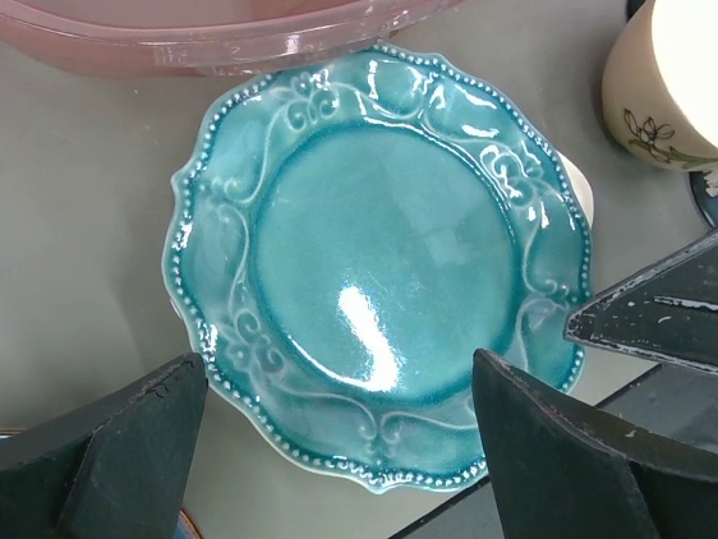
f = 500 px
Prompt: Give me the range from the camera to the teal scalloped ceramic plate near 376,225.
Response: 23.3 centimetres

Prompt: For the teal scalloped ceramic plate near 376,225, what's the left/right correction for the gripper?
Response: right 1.8 centimetres

